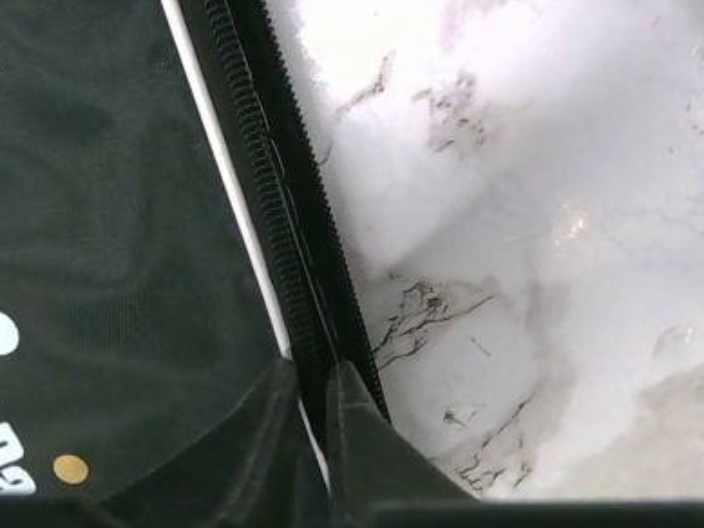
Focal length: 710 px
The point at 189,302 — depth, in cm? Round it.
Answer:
Around 17cm
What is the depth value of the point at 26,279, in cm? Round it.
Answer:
Around 17cm
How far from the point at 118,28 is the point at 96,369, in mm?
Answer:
Around 82mm
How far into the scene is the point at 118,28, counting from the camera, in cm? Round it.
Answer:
Around 15cm
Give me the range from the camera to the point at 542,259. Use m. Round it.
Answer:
Around 0.15m
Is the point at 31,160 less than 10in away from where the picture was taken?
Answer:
Yep
